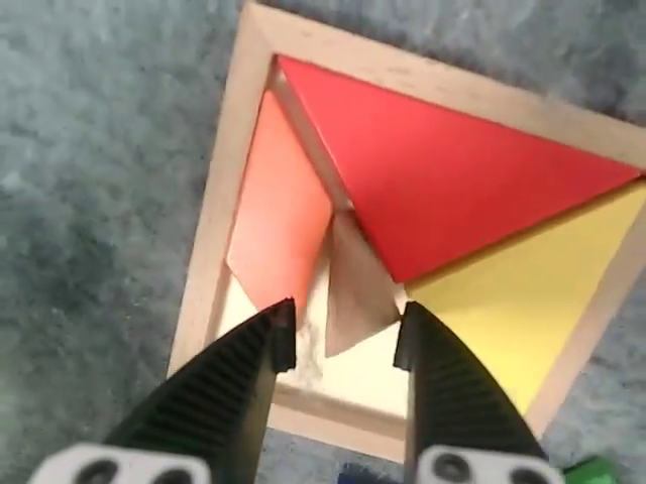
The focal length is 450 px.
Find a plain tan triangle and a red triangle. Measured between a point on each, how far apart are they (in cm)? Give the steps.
Plain tan triangle: at (355, 320), depth ≈ 12.0 cm
Red triangle: at (442, 182), depth ≈ 12.0 cm
Offset across the image ≈ 4.3 cm
Depth offset = 12.0 − 12.0 = 0.0 cm
Total distance = √(offset across the image² + depth offset²) = √(4.3² + 0.0²) = 4.3 cm
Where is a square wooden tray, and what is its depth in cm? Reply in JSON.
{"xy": [270, 32], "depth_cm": 11.1}
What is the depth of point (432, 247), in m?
0.126
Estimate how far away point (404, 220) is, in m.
0.124
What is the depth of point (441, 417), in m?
0.085
